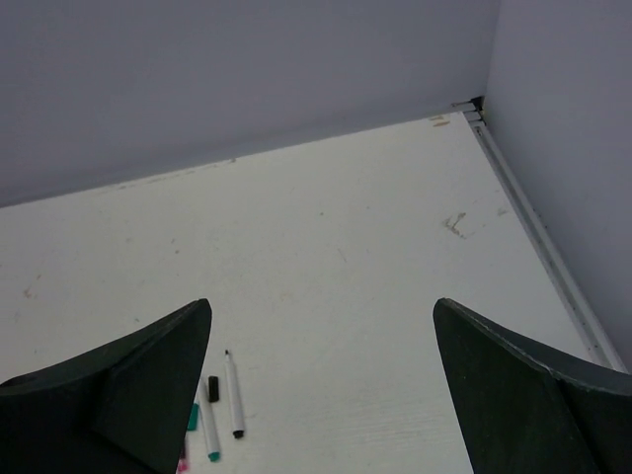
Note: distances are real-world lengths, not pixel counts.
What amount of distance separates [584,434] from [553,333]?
1.528 feet

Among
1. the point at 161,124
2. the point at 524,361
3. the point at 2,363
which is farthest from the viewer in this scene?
the point at 161,124

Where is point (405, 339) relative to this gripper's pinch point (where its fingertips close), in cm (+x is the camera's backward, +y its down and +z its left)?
(-33.8, 10.2, -10.4)

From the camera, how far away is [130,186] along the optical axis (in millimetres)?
767

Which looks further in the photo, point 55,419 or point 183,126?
point 183,126

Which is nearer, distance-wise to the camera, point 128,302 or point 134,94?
point 128,302

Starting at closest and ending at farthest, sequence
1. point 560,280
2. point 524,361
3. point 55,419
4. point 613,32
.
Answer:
point 55,419 < point 524,361 < point 613,32 < point 560,280

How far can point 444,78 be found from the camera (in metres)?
0.720

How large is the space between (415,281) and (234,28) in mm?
485

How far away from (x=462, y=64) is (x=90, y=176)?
77.6cm

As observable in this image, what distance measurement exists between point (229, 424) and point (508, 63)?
684 millimetres

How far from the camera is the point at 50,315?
0.608 metres

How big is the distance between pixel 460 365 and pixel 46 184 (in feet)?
3.127

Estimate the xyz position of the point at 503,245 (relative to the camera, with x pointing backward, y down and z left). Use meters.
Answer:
(-0.542, 0.003, -0.251)

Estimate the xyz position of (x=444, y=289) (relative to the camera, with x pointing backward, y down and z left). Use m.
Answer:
(-0.518, 0.062, -0.161)

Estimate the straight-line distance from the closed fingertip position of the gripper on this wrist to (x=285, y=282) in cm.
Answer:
42.3

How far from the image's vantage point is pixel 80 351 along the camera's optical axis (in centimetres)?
55.9

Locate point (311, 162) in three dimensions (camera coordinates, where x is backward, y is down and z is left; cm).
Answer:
(-71.1, -14.8, 2.3)

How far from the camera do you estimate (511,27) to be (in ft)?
1.998

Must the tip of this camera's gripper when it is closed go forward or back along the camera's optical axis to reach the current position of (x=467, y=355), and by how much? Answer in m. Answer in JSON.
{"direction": "back", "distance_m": 0.035}

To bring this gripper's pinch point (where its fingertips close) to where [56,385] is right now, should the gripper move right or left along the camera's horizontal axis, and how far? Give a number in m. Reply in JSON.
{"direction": "left", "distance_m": 0.043}

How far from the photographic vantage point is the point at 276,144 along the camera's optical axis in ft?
2.542

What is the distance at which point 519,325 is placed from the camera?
1.551ft

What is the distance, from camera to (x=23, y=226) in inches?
29.59

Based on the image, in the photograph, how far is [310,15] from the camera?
61.1 centimetres

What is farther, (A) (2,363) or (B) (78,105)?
(B) (78,105)

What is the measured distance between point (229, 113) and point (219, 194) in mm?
158
